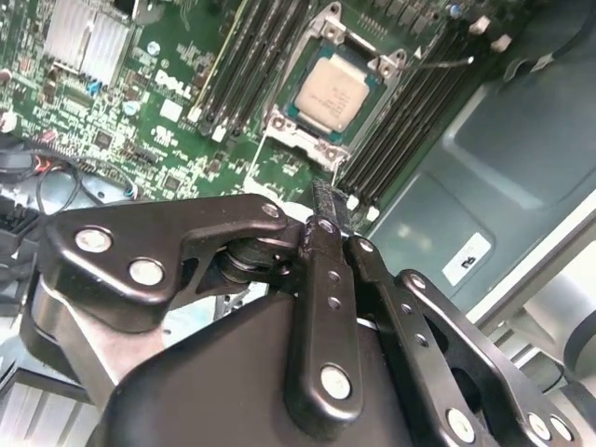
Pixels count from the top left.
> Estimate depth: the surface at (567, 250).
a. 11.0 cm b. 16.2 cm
b
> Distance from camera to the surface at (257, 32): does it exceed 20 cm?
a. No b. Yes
b
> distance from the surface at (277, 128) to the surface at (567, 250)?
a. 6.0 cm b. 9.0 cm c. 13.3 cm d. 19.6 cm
d
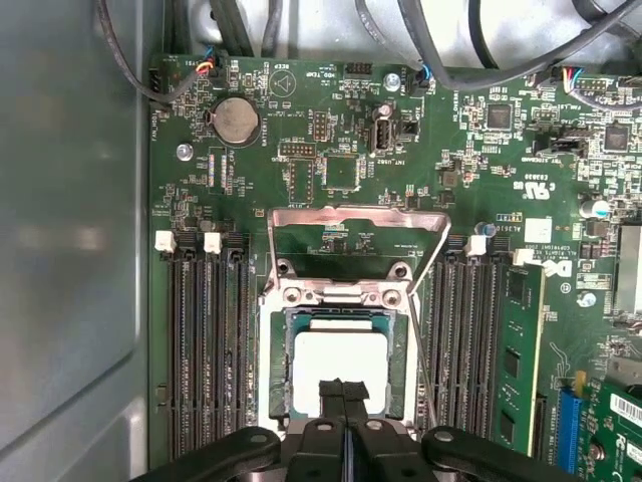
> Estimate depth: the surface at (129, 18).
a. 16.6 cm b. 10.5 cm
a
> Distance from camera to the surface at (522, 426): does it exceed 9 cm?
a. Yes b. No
a
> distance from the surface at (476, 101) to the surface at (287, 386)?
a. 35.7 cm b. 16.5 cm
b
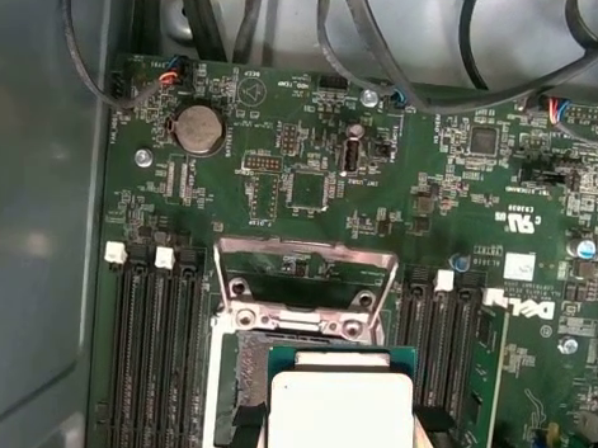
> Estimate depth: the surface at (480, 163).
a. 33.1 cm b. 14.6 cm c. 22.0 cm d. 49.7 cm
c
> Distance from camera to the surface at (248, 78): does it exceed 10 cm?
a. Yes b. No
a
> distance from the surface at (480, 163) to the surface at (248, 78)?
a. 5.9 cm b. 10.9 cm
b
